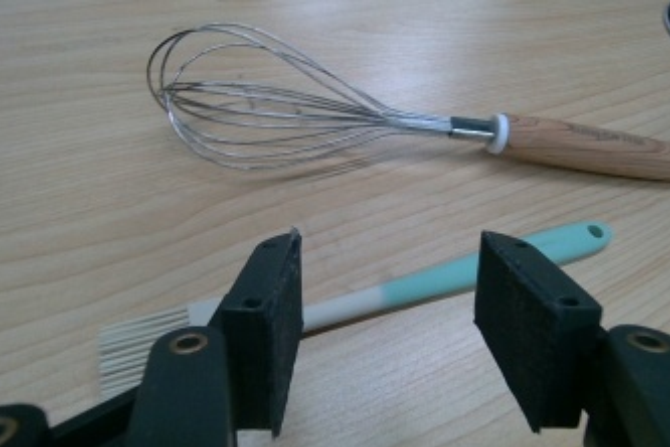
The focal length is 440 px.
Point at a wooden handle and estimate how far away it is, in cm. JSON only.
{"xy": [548, 141], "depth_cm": 20.1}
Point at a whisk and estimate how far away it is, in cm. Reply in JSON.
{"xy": [256, 125], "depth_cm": 21.6}
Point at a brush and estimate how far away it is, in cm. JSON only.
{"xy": [566, 242], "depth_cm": 18.5}
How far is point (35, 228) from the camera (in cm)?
17.1
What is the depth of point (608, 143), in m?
0.204
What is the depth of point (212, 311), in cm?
15.7
